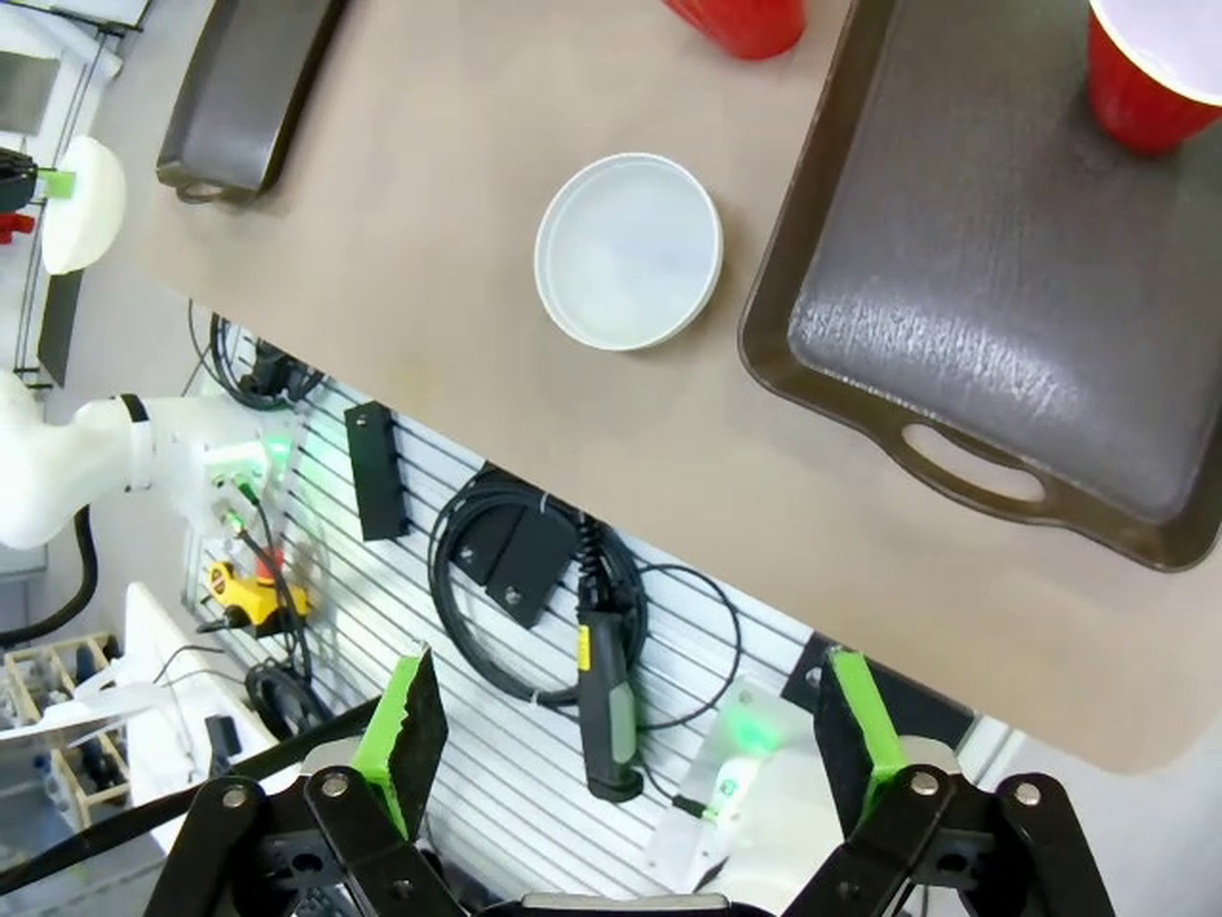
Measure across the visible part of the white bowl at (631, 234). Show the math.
Physical span ≈ 11.3 cm
Opposite edges: (629, 153), (629, 348)
Span in the image = 348 − 153 = 195 px
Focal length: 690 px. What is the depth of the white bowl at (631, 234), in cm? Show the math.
Depth = focal length × physical span ÷ span in the image = 690 × 11.3 ÷ 195 = 40.0 cm
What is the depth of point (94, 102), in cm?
229.5
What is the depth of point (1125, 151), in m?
0.277
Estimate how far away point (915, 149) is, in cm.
33.3
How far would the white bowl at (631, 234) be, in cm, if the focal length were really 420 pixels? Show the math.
Depth = focal length × physical span ÷ span in the image = 420 × 11.3 ÷ 195 = 24.3 cm
